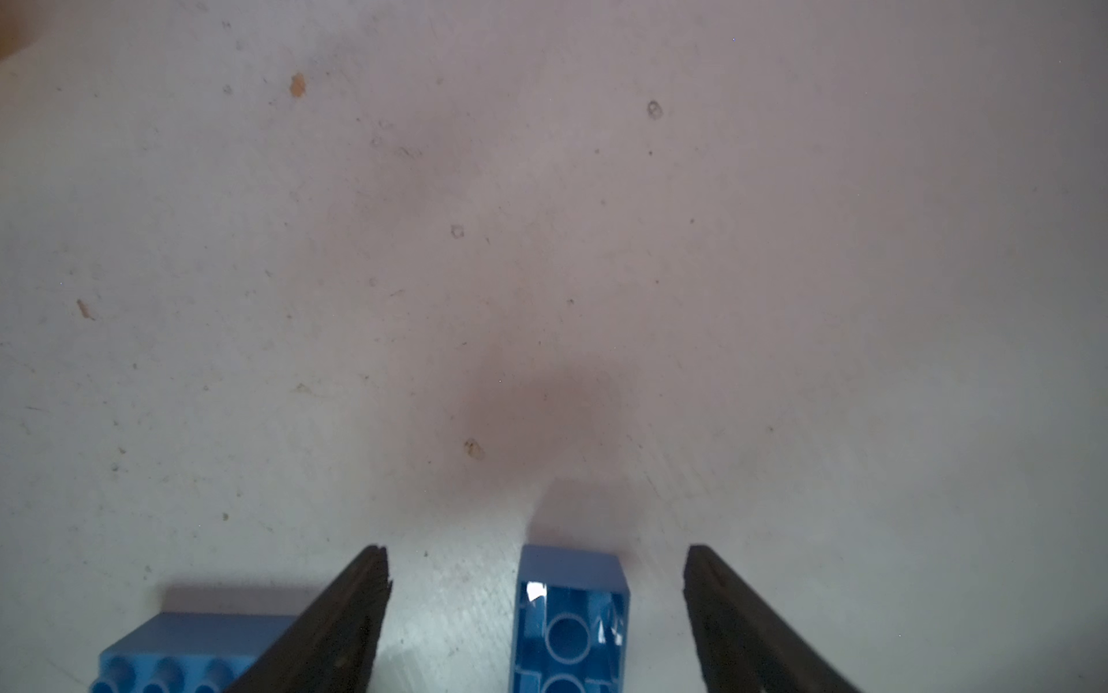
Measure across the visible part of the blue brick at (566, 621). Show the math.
Actual span ≈ 3.1 cm
Opposite edges: (514, 618), (626, 626)
Span in pixels = √((626 - 514)² + (626 - 618)²) = 112 px
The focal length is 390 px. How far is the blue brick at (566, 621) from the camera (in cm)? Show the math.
Distance from the camera = focal length × actual span / span in pixels = 390 × 3.1 / 112 = 10.8 cm
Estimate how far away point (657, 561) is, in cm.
12.9
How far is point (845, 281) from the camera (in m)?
0.128
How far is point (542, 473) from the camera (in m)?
0.132
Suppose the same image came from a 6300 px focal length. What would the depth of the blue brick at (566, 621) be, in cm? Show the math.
Distance from the camera = focal length × actual span / span in pixels = 6300 × 3.1 / 112 = 174.4 cm
